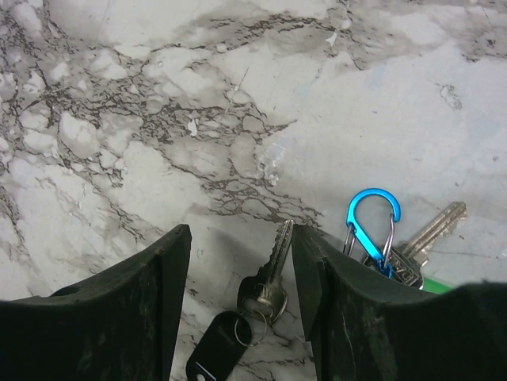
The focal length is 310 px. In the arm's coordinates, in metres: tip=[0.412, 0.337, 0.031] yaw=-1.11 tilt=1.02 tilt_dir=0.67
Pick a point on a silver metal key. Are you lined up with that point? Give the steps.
Silver metal key: pixel (275, 266)
Going straight down, the gripper lands at: (249, 229)
Offset right in the image ≈ 0.013 m
Offset up in the image ≈ -0.019 m
Image right, in the arm's axes = (cos(yaw), sin(yaw)) = (cos(-1.11), sin(-1.11)) = (0.445, -0.896)
Image up, in the arm's axes = (-sin(yaw), cos(yaw)) = (0.896, 0.445)
Move = offset right · image right + offset up · image up = 0.013 · (0.445, -0.896) + (-0.019) · (0.896, 0.445) = (-0.011, -0.020) m
New position = tip + move = (0.412, 0.337) + (-0.011, -0.020) = (0.401, 0.317) m
Length of the move = √((-0.011)² + (-0.020)²) = 0.023 m
Lined up (within 0.02 m)? 0.023 ≥ 0.02, so no
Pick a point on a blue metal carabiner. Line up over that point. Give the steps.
Blue metal carabiner: pixel (372, 219)
Going straight down, the gripper lands at: (249, 229)
Offset right in the image ≈ 0.060 m
Offset up in the image ≈ 0.004 m
Image right, in the arm's axes = (cos(yaw), sin(yaw)) = (cos(-1.11), sin(-1.11)) = (0.445, -0.896)
Image up, in the arm's axes = (-sin(yaw), cos(yaw)) = (0.896, 0.445)
Move = offset right · image right + offset up · image up = 0.060 · (0.445, -0.896) + 0.004 · (0.896, 0.445) = (0.030, -0.052) m
New position = tip + move = (0.412, 0.337) + (0.030, -0.052) = (0.442, 0.285) m
Length of the move = √(0.030² + (-0.052)²) = 0.060 m
Lined up already (within 0.02 m)? 0.060 ≥ 0.02, so no
